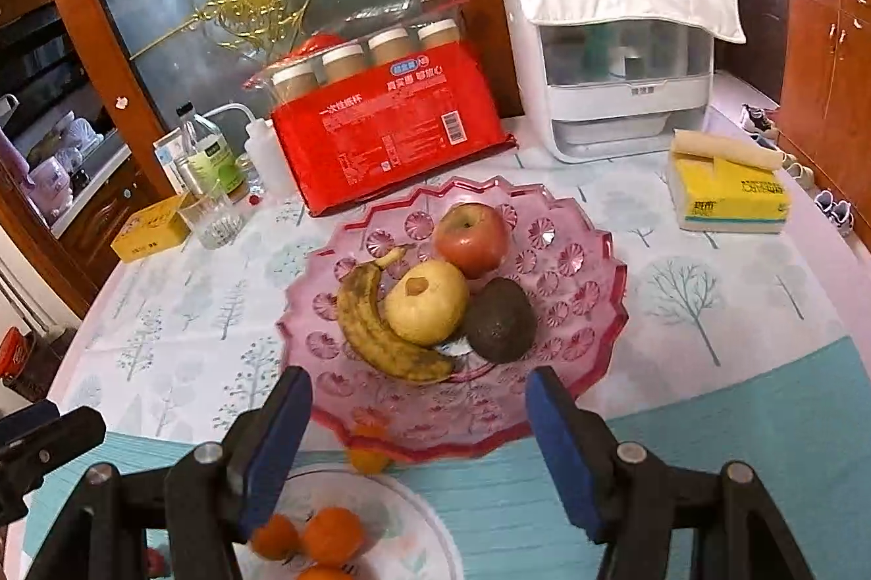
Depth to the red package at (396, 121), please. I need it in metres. The distance between the lens and the red package at (396, 121) is 0.481 m.
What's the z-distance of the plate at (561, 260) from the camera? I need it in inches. The depth of the plate at (561, 260) is 13.0 in.
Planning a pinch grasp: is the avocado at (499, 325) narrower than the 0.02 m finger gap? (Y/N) N.
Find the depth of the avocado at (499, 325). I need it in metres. The avocado at (499, 325) is at a depth of 0.282 m.
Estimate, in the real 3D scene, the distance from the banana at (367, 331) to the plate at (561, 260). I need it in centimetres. Measured in 3D, the distance from the banana at (367, 331) to the plate at (561, 260) is 17.3 cm.
